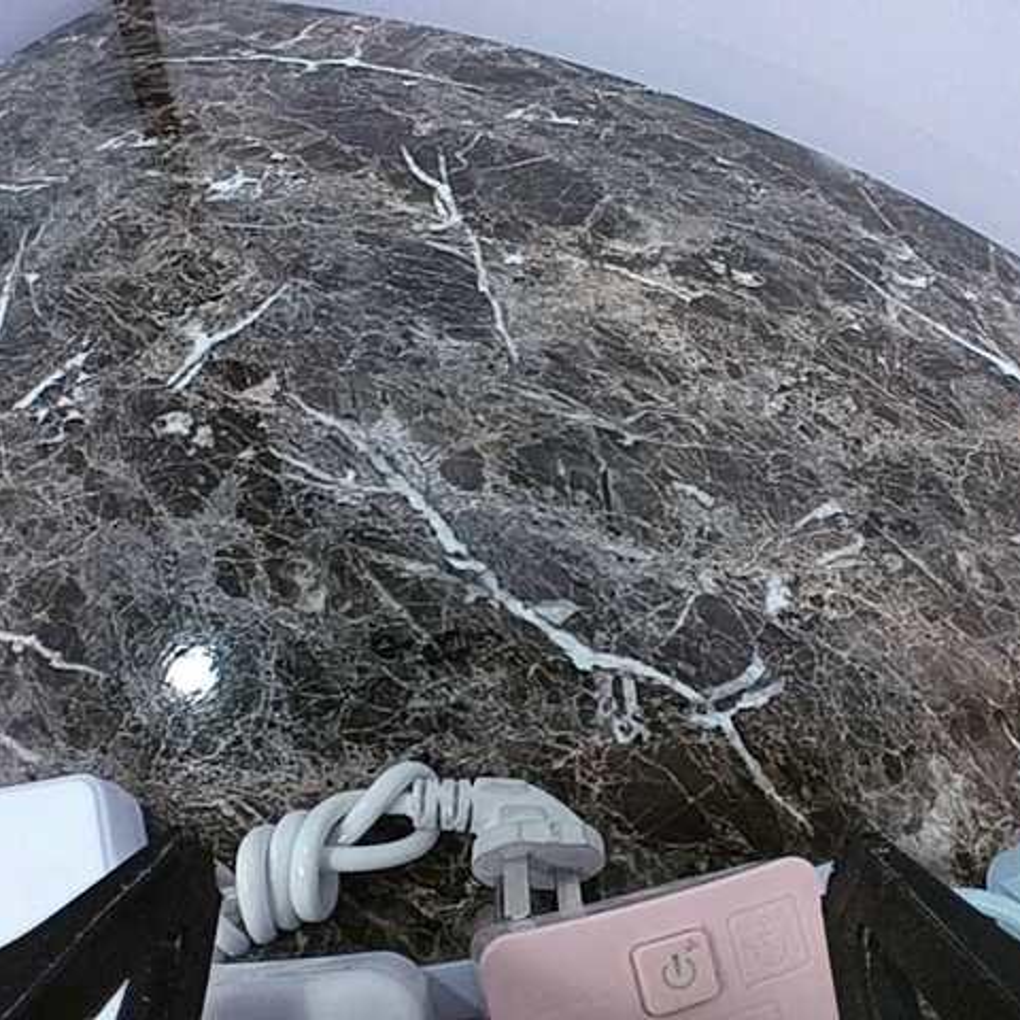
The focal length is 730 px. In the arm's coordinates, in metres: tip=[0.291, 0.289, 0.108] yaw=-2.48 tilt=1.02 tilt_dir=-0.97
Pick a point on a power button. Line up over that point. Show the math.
Power button: pixel (676, 967)
Where the gripper would land: (497, 901)
Offset right in the picture ≈ 0.025 m
Offset up in the picture ≈ -0.014 m
Picture right, in the arm's axes = (cos(yaw), sin(yaw)) = (cos(-2.48), sin(-2.48)) = (-0.789, -0.614)
Picture up, in the arm's axes = (-sin(yaw), cos(yaw)) = (0.614, -0.789)
Move = offset right × picture right + offset up × picture up = 0.025 × (-0.789, -0.614) + (-0.014) × (0.614, -0.789) = (-0.028, -0.004) m
Goal = tip + move = (0.291, 0.289) + (-0.028, -0.004) = (0.263, 0.285) m
Distance to move = √((-0.028)² + (-0.004)²) = 0.028 m
Lined up before moving (within 0.02 m)? 0.028 ≥ 0.02, so no
